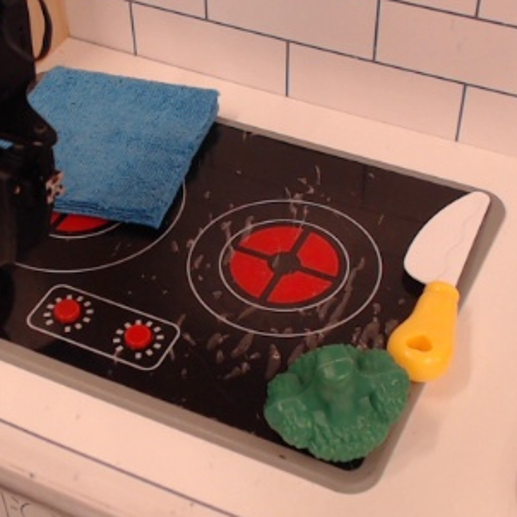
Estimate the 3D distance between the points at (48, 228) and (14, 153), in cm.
4.6
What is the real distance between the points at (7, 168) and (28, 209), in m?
0.03
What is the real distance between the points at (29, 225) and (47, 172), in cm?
3.8
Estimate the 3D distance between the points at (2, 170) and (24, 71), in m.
0.05
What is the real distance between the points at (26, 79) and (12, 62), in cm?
1.2
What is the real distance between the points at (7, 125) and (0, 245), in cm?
5.3
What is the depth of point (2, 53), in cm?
40.9
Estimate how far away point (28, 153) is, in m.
0.41
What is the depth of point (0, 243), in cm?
42.6
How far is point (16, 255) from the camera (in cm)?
42.9
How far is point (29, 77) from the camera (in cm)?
42.8
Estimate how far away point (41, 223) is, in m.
0.44
